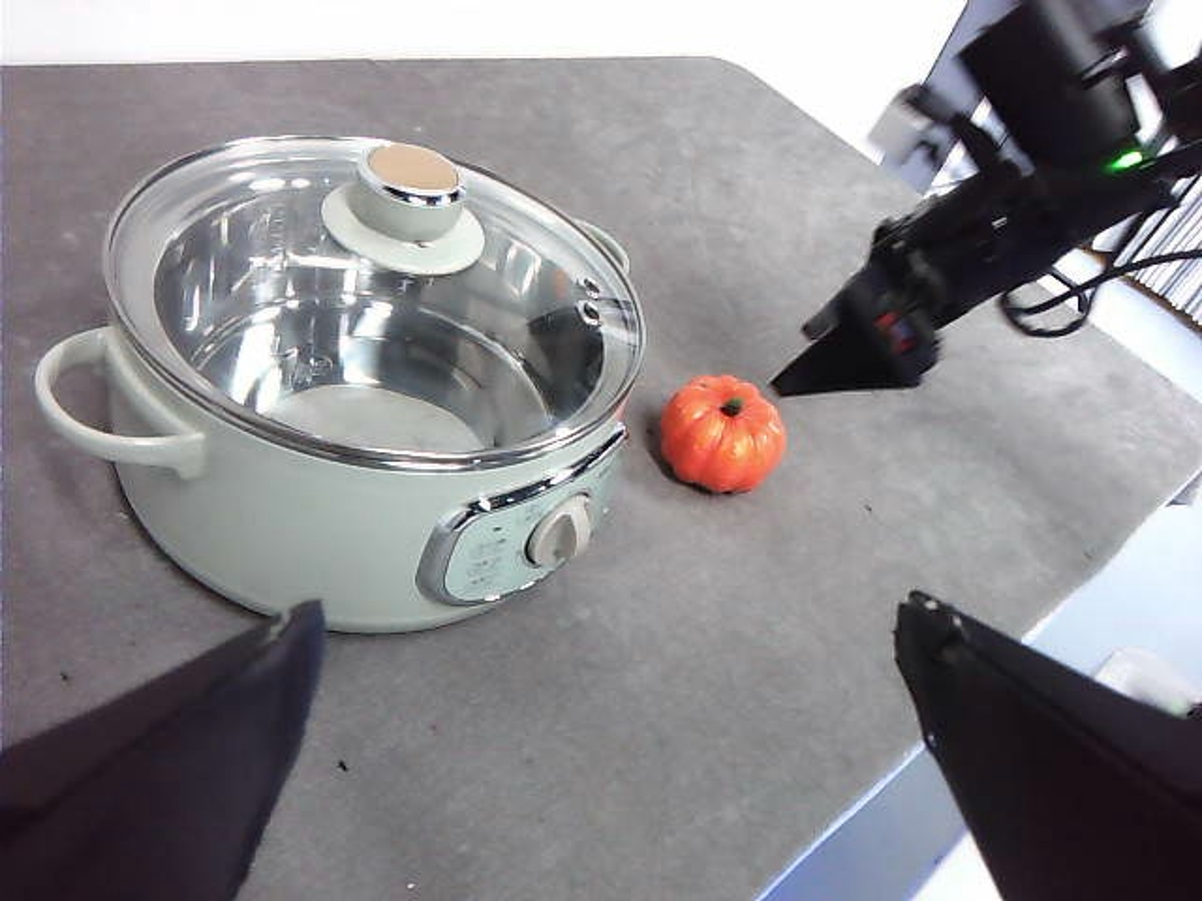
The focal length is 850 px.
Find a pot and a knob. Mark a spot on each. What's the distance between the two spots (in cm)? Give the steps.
Pot: pixel (369, 355), depth ≈ 51.6 cm
Knob: pixel (560, 535), depth ≈ 40.2 cm
Gap across the image ≈ 15.7 cm
Depth gap = 51.6 − 40.2 = 11.4 cm
Distance = √(gap across the image² + depth gap²) = √(15.7² + 11.4²) = 19.4 cm
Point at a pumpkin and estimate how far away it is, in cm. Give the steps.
Pixel: (720, 430)
Opposite edges: (662, 433), (784, 433)
Size in the image = 784 − 662 = 122 px
Physical size ≈ 8.1 cm
Depth = focal length × physical size ÷ size in the image = 850 × 8.1 ÷ 122 = 56.4 cm
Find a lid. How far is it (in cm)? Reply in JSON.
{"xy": [361, 299], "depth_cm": 48.2}
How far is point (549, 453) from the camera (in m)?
0.37
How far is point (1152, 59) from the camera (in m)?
0.39
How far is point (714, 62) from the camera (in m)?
1.16
